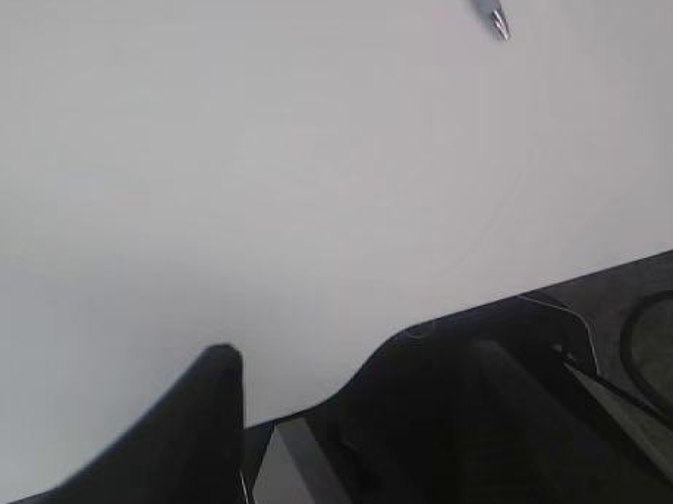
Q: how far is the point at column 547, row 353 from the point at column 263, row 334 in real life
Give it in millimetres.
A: Around 655 mm, point to point.
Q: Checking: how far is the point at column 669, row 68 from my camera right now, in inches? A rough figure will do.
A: It's roughly 15 in from the lens.
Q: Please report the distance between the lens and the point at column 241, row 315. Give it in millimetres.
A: About 349 mm from the camera.
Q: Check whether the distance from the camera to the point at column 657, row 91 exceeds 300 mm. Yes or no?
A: yes
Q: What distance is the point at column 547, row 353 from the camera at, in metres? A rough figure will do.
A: Somewhere near 0.93 m.
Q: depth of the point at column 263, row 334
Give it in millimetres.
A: Estimated at 352 mm.
